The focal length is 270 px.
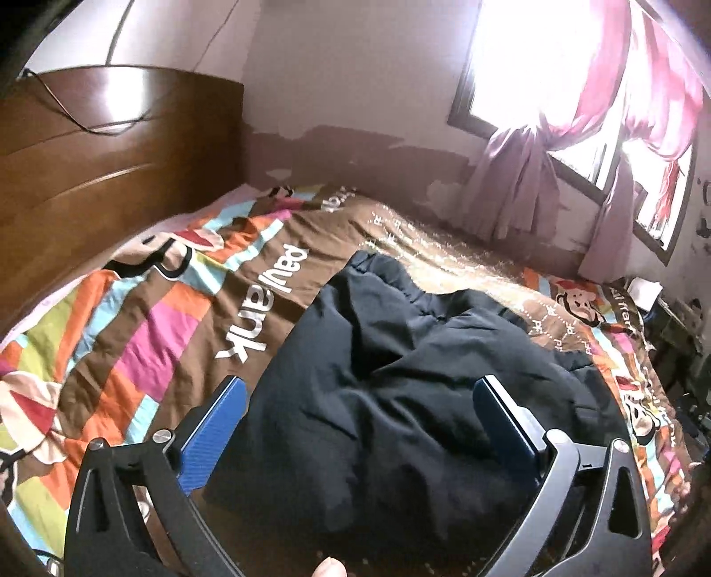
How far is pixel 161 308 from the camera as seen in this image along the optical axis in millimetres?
348

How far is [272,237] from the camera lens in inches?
24.41

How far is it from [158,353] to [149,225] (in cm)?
51.0

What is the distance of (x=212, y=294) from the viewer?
41.2 cm

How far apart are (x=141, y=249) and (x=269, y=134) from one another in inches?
32.67

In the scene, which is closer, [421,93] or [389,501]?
[389,501]

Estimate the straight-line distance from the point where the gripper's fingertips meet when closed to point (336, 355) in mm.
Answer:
80

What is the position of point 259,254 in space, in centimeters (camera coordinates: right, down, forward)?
(-21.6, -10.0, 57.0)

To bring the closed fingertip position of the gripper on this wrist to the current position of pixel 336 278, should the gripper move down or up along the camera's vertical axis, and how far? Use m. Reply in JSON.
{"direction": "up", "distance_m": 0.056}

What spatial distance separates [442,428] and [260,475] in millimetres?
130

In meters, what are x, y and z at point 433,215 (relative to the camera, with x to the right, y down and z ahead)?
(0.314, -0.349, 1.075)

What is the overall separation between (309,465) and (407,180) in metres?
1.076

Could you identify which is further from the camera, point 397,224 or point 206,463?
point 397,224

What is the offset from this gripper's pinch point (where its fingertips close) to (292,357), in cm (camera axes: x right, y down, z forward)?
(-4.8, 0.8, 6.3)

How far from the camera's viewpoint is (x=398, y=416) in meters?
0.178

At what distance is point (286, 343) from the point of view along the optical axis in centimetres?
20.7

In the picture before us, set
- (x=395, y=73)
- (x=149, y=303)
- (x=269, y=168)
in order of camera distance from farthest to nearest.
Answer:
1. (x=269, y=168)
2. (x=395, y=73)
3. (x=149, y=303)

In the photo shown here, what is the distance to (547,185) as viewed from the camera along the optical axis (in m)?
0.866

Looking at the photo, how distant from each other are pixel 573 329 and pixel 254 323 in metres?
0.685

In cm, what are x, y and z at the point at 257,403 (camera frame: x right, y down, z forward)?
(-6.7, 7.0, 16.6)

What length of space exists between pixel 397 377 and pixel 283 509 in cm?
13.1

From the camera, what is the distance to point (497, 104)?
80.1 cm

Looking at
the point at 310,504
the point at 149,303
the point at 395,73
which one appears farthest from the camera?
the point at 395,73

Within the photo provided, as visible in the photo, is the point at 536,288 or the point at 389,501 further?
the point at 536,288

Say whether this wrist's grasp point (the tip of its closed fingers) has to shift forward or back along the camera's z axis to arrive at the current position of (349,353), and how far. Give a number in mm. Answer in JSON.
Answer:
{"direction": "forward", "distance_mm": 86}

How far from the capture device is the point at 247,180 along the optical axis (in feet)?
3.573

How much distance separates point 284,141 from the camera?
98.3 centimetres
